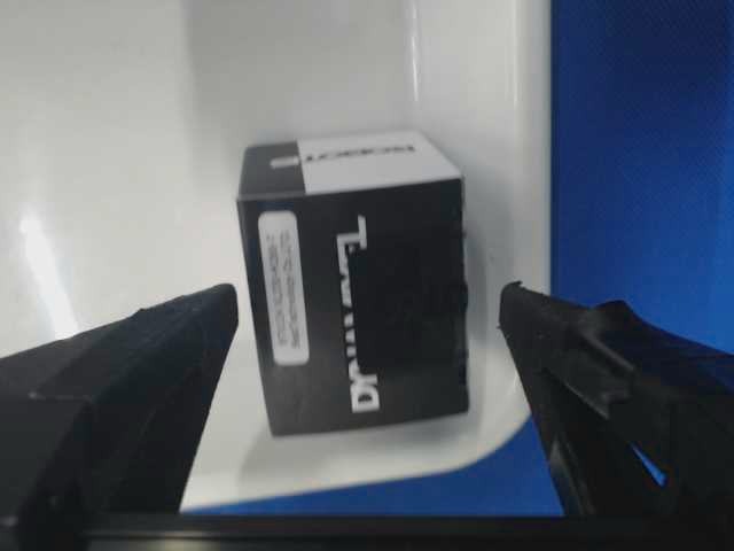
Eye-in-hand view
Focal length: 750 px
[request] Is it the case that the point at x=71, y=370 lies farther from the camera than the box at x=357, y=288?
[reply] no
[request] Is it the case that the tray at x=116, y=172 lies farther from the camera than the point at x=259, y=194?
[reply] yes
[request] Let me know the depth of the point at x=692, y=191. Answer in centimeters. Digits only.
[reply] 21.8
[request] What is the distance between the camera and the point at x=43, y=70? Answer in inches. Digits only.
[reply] 7.4
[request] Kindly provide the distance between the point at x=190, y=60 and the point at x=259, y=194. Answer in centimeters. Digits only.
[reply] 7.0
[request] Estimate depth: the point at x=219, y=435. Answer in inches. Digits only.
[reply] 8.3
